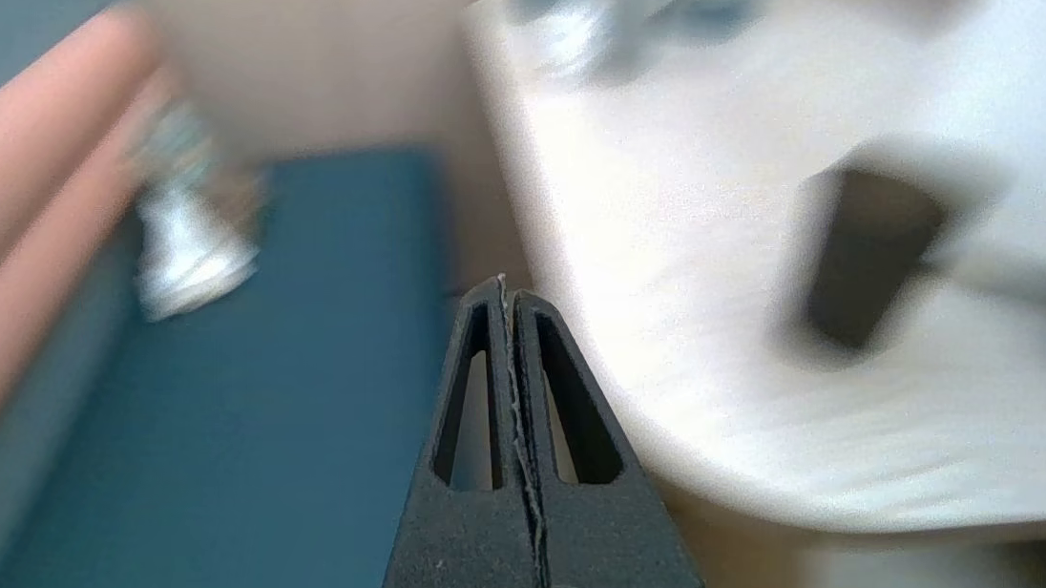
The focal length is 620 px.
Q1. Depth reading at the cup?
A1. 0.351m

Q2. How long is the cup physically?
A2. 0.111m

